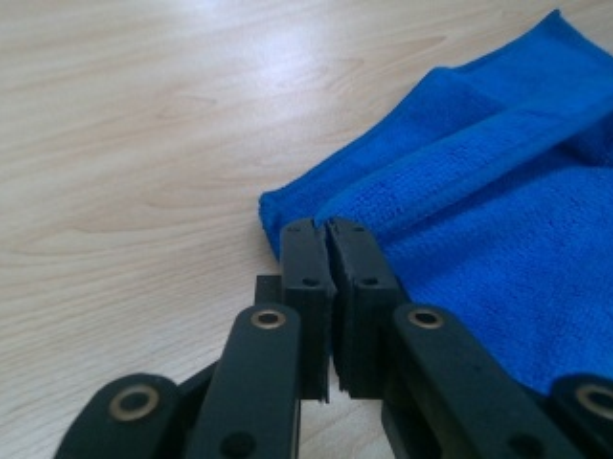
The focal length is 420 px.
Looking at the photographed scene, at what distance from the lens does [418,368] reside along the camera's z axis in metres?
0.062

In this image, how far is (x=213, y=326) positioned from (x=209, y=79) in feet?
0.477

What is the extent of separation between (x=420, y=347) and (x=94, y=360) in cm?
11.7

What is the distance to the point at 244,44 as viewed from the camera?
0.253 m

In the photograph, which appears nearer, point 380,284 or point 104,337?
point 380,284

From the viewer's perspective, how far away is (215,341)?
0.479 ft

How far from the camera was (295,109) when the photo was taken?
0.224m

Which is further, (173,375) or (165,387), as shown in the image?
(173,375)

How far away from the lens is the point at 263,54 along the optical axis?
0.250m

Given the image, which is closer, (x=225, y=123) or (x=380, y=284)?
(x=380, y=284)

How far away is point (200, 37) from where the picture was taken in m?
0.251

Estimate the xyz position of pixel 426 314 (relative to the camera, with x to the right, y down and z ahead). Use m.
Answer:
(0.021, 0.015, 0.074)

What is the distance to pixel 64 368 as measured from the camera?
0.436ft

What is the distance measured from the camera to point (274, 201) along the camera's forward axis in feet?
0.592

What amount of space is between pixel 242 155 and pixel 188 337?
0.092m

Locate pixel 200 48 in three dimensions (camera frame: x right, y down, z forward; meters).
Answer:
(-0.064, -0.108, 0.244)

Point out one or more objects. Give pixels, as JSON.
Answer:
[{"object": "cloth", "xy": [525, 238]}]
